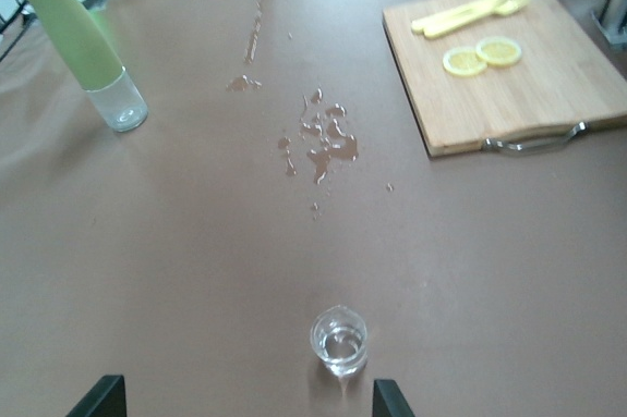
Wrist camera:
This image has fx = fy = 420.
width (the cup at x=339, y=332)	7 cm
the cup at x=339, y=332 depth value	42 cm
